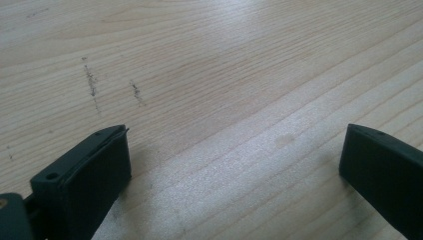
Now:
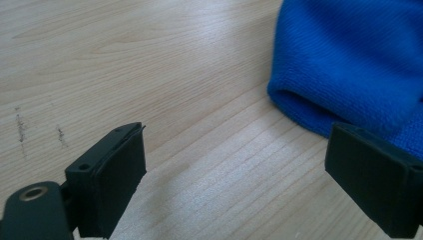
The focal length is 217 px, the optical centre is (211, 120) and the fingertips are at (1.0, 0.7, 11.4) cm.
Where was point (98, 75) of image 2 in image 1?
[170, 26]
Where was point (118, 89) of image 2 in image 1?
[196, 43]
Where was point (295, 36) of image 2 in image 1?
out of view
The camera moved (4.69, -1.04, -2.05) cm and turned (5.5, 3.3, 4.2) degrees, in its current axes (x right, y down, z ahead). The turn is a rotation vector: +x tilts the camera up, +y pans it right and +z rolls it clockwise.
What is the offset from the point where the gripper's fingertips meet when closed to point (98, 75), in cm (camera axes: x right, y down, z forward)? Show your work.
Same point in image 1: (170, 26)
Lens distortion: small
Without the rotation = (170, 26) rotated by (-5.5, -3.3, -4.2) degrees = (153, 52)
Disparity in x = 153 - 98 = 55 px
Pixels from centre = 153 - 211 = -58 px
Depth = (focal length · move right - pixels from centre · move ahead) / disparity = (217 · 4.69 - (-58) · (-2.05)) / 55 = (1017.73 - 118.9) / 55 = 898.83 / 55 = 16.3 cm
Right of the camera = (x - centre x) · depth / focal length = (98 - 211) · 16.3 / 217 = -8.5 cm
Down from the camera = (y - centre y) · depth / focal length = (75 - 120) · 16.3 / 217 = -3.4 cm
From the fingertips = (right, down, depth) - fingertips = (-8.5, -3.4, 16.3) - (1.0, 0.7, 11.4) = (-9.5, -4.1, 4.9) cm
Between the fingers? no
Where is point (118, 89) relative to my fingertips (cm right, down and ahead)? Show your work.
Same point in image 1: (196, 43)
Lens distortion: small
Without the rotation = (196, 43) rotated by (-5.5, -3.3, -4.2) degrees = (179, 67)
Disparity in x = 179 - 118 = 61 px
Pixels from centre = 179 - 211 = -32 px
Depth = (focal length · move right - pixels from centre · move ahead) / disparity = (217 · 4.69 - (-32) · (-2.05)) / 61 = (1017.73 - 65.6) / 61 = 952.13 / 61 = 15.6 cm
Right of the camera = (x - centre x) · depth / focal length = (118 - 211) · 15.6 / 217 = -6.7 cm
Down from the camera = (y - centre y) · depth / focal length = (89 - 120) · 15.6 / 217 = -2.2 cm
From the fingertips = (right, down, depth) - fingertips = (-6.7, -2.2, 15.6) - (1.0, 0.7, 11.4) = (-7.7, -2.9, 4.2) cm
Between the fingers? no
